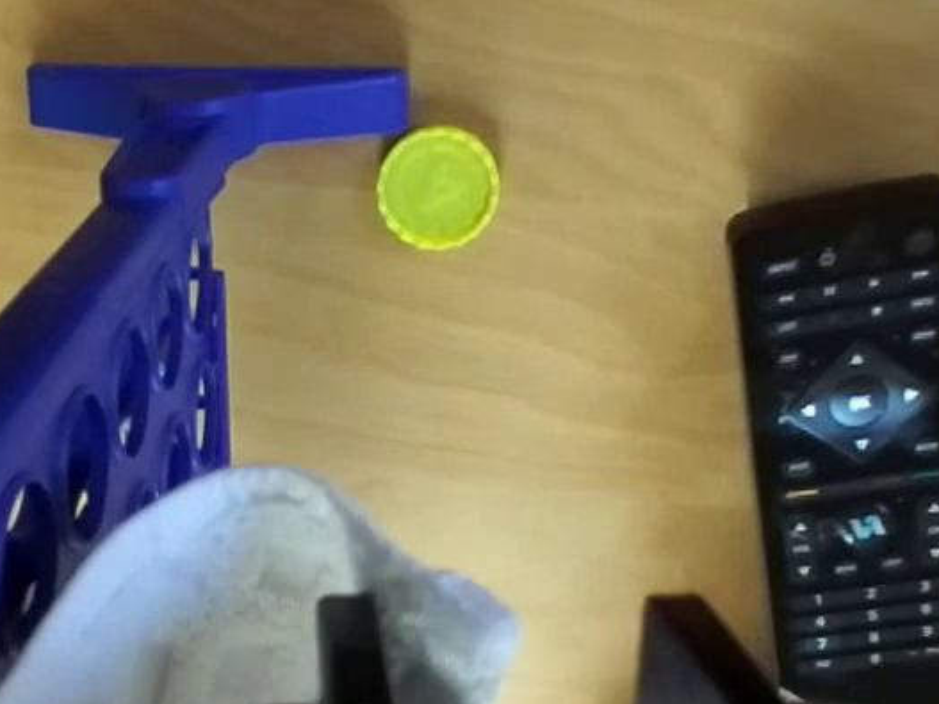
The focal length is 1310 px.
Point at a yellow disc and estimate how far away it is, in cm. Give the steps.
Position in the image: (435, 179)
Endpoints: (376, 188), (498, 188)
Size in pixels = 498 - 376 = 122 px
Actual size ≈ 3.2 cm
Distance = focal length * actual size / size in pixels = 1310 * 3.2 / 122 = 34.4 cm
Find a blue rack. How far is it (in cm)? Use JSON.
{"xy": [70, 419], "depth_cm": 20.5}
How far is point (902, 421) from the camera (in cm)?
33.5
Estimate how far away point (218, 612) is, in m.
0.17
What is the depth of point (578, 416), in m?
0.38
